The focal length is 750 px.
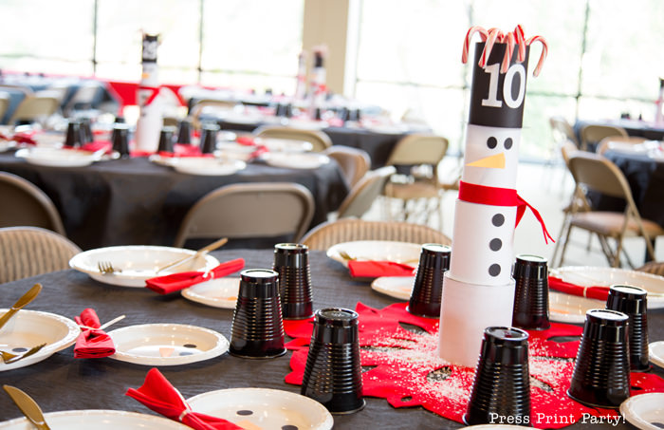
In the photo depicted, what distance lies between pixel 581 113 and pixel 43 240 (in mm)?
9608

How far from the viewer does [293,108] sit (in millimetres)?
6336

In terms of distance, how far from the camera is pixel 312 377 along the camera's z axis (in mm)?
917

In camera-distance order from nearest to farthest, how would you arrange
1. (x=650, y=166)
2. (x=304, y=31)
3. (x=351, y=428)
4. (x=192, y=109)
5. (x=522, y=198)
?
1. (x=351, y=428)
2. (x=522, y=198)
3. (x=650, y=166)
4. (x=192, y=109)
5. (x=304, y=31)

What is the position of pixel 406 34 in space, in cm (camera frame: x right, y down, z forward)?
(106, -257, 1066)

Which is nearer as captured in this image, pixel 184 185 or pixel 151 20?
pixel 184 185

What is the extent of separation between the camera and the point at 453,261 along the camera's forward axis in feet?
3.50

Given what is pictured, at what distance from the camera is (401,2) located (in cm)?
1055

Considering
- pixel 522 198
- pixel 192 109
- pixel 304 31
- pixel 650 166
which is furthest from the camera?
pixel 304 31

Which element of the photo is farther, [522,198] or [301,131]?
[301,131]

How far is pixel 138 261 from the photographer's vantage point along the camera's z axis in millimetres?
1590

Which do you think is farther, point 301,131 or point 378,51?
point 378,51

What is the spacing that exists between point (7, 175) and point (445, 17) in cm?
880

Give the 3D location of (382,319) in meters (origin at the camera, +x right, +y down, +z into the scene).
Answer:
(0.09, 0.18, 1.28)

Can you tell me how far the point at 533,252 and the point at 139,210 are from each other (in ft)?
11.5

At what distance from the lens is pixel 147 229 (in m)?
2.71

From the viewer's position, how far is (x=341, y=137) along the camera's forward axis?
504 cm

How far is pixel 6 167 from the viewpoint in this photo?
2.67 meters

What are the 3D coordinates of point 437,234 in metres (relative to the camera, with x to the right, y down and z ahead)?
(0.30, 0.06, 2.10)

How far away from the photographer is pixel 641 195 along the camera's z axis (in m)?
4.29

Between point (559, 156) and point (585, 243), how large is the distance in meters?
3.40

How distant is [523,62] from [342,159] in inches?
119

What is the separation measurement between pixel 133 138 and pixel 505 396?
305 centimetres
